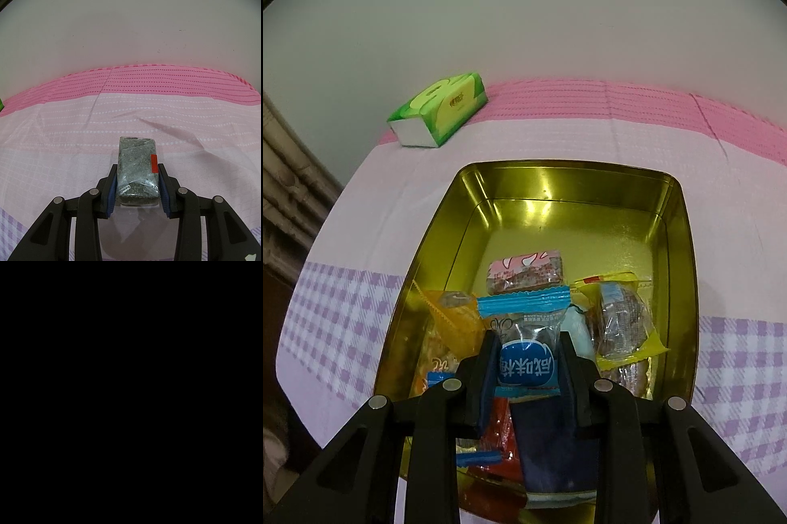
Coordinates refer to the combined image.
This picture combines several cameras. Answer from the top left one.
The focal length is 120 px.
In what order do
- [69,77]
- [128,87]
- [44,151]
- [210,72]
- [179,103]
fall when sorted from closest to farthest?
1. [44,151]
2. [179,103]
3. [128,87]
4. [210,72]
5. [69,77]

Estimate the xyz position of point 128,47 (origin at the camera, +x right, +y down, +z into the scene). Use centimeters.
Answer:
(-0.9, -22.8, 28.6)

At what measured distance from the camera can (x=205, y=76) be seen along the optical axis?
0.266 m

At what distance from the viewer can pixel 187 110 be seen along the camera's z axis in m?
0.186

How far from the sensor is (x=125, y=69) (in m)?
0.304

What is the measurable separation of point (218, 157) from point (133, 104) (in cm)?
15.0

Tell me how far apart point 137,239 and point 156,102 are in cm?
19.5

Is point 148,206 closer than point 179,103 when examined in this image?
Yes

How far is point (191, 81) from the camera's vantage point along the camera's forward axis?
0.839ft

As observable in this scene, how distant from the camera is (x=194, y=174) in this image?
11.4 centimetres

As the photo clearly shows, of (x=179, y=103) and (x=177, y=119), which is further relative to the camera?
(x=179, y=103)

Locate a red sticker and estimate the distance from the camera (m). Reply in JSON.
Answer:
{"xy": [154, 163], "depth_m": 0.104}

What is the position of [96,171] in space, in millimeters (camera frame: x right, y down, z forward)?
(-38, 45, 128)

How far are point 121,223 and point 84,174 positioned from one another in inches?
2.64

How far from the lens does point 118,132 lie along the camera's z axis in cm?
16.3

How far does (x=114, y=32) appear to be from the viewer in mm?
253

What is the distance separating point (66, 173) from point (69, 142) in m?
0.046

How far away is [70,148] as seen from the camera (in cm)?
15.1
